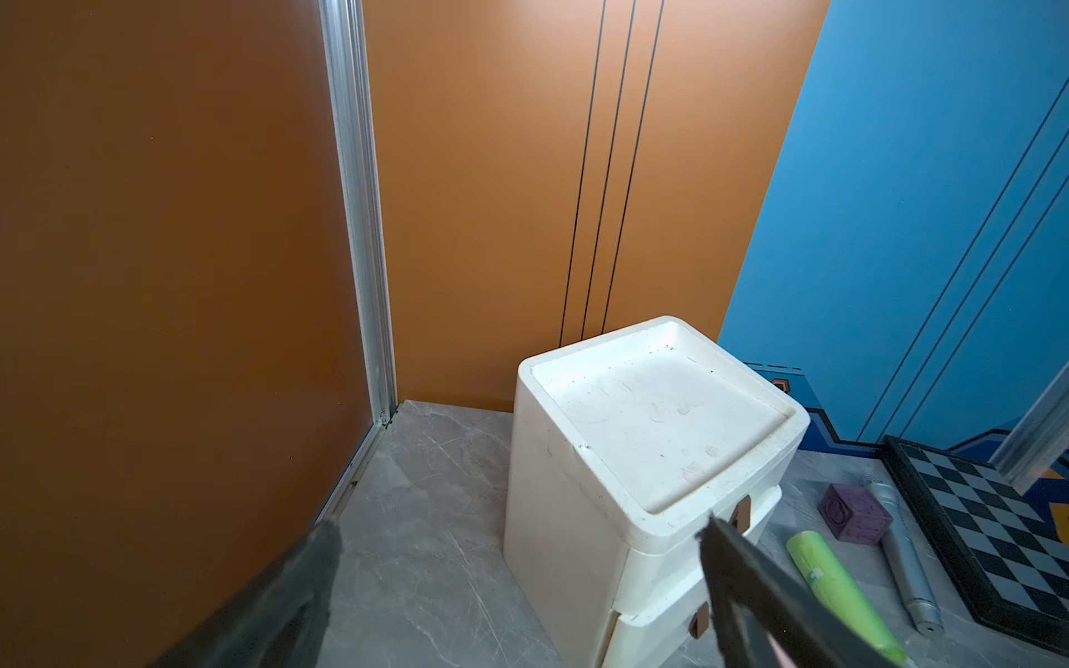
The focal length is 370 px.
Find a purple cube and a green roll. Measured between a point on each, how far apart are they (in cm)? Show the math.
Purple cube: pixel (855, 516), depth ≈ 54.5 cm
Green roll: pixel (829, 578), depth ≈ 48.6 cm
Difference across the image ≈ 9.8 cm
Depth difference = 54.5 − 48.6 = 5.9 cm
Distance = √(difference across the image² + depth difference²) = √(9.8² + 5.9²) = 11.4 cm
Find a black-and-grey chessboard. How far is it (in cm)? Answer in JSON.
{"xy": [963, 483], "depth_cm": 65.0}
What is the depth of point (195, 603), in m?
0.36
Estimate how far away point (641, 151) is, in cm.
55.2
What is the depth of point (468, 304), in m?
0.68
